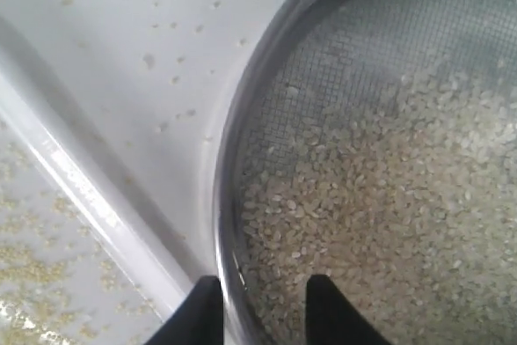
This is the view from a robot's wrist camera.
In the gripper's camera frame: up or down to point at the sieve? Reply in plain English.
Up.
How far in front of the end effector tip, along its axis, is the sieve? Reply in plain English.
82 millimeters from the fingertips.
Lateral offset direction of the sieve relative to the TCP: left or right? Reply in plain English.
Pretty sure it's right.
